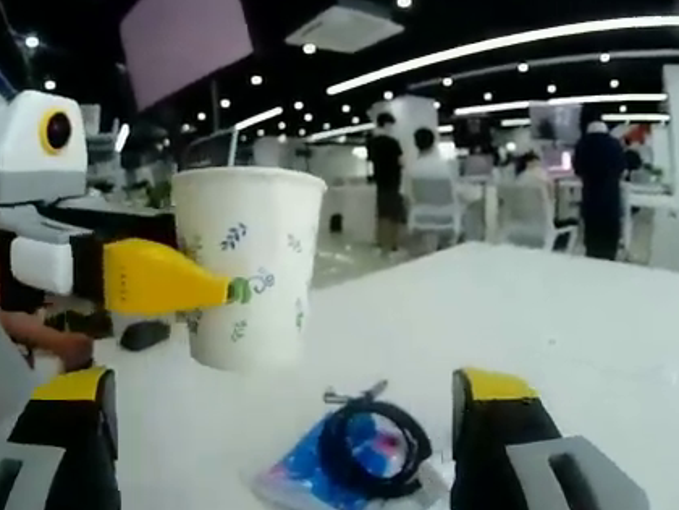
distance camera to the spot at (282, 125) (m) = 5.16
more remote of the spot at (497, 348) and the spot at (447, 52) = spot at (447, 52)
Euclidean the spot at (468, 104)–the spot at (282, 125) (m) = 3.29
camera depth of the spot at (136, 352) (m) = 0.48
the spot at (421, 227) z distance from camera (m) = 3.03
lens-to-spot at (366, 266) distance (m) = 3.72
